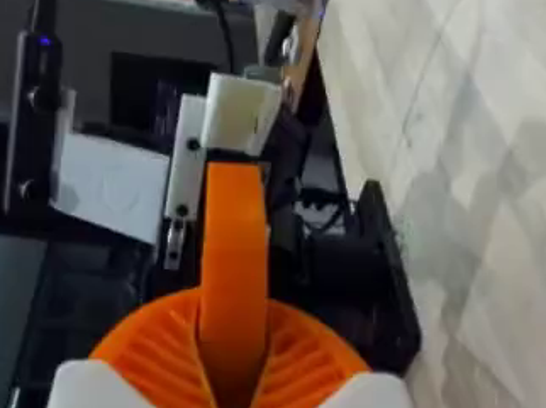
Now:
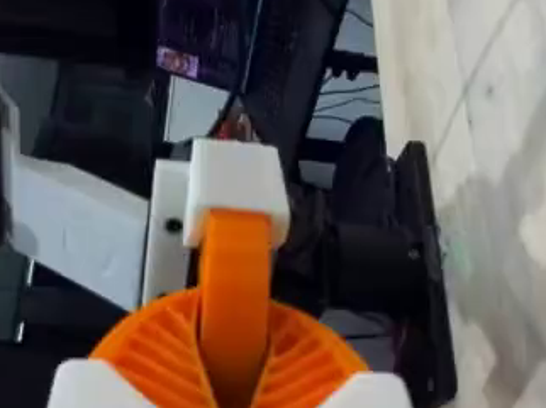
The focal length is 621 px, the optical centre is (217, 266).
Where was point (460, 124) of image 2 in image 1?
[402, 151]
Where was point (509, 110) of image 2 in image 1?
[434, 119]
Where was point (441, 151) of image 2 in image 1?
[391, 176]
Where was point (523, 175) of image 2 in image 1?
[448, 153]
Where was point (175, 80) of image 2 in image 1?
hidden
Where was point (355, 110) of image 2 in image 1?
hidden
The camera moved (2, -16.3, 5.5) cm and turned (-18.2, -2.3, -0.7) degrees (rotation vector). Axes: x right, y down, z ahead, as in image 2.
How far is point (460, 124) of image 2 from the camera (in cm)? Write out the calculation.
Match in image 1: (402, 151)
Lens distortion: small
With the camera's turn undone = (402, 151) rotated by (18.2, 2.3, 0.7) degrees = (457, -74)
Shift in y = -74 − 124 = -198 px
Pixels from centre = -74 − 266 = -340 px
Depth = (focal length × move down − pixels from centre × move ahead) ÷ shift = (621 × (-16.3) − (-340) × 5.5) ÷ (-198) = (-10122.3 − (-1870)) ÷ (-198) = -8252.3 ÷ (-198) = 41.7 cm
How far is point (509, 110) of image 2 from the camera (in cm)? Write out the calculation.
Match in image 1: (434, 119)
Lens distortion: small
With the camera's turn undone = (434, 119) rotated by (18.2, 2.3, 0.7) degrees = (499, -116)
Shift in y = -116 − 110 = -226 px
Pixels from centre = -116 − 266 = -382 px
Depth = (focal length × move down − pixels from centre × move ahead) ÷ shift = (621 × (-16.3) − (-382) × 5.5) ÷ (-226) = (-10122.3 − (-2101)) ÷ (-226) = -8021.3 ÷ (-226) = 35.5 cm
